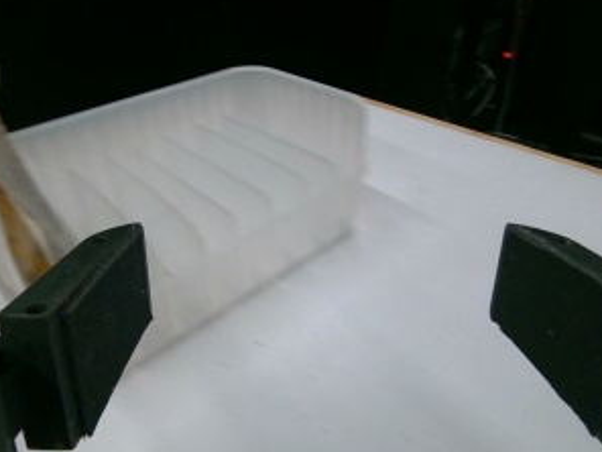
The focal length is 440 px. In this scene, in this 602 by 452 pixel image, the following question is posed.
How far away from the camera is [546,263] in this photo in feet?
0.286

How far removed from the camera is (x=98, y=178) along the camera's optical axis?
0.983 ft

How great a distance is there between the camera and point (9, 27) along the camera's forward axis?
3.206 feet

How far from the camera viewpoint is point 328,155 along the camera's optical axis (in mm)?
316

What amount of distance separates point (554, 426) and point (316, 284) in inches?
5.63

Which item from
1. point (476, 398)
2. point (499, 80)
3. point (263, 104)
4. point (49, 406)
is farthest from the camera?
point (499, 80)

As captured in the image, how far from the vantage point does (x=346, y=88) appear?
157.4cm

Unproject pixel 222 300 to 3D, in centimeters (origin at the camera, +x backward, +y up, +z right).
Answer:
(-25.7, -4.4, -4.6)

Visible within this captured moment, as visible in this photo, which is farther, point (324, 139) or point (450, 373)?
point (324, 139)

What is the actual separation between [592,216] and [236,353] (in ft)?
0.923

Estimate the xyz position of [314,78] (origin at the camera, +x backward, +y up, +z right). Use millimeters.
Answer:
(-1629, 541, 47)

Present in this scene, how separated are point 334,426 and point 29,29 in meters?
1.172

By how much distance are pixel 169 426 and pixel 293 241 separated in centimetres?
12.6

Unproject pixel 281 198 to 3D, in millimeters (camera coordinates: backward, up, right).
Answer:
(-265, 16, -12)

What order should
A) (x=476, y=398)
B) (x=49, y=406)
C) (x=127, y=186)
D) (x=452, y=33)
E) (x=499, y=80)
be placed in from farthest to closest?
(x=499, y=80) → (x=452, y=33) → (x=127, y=186) → (x=476, y=398) → (x=49, y=406)

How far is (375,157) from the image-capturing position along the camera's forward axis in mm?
420

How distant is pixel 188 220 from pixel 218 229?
0.020 metres

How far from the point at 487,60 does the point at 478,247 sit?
5.777 ft

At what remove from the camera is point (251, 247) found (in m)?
0.248

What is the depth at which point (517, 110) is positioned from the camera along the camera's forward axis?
1792 millimetres

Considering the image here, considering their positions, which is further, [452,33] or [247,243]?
[452,33]

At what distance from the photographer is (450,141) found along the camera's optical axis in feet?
1.460
